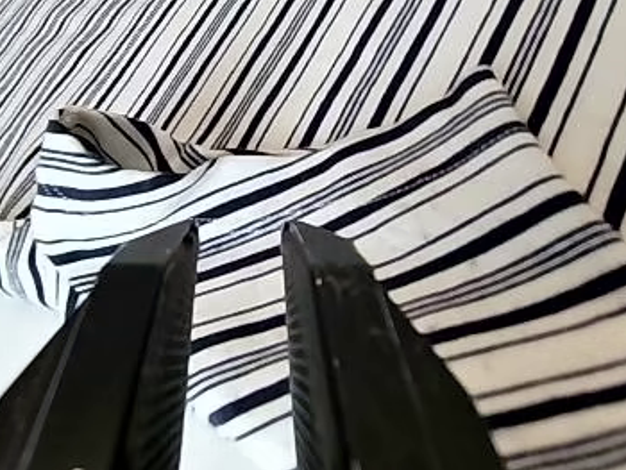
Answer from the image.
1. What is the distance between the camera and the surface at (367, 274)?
Around 77 millimeters
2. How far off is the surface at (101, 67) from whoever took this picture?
Around 252 millimeters
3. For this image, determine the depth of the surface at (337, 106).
Around 179 millimeters
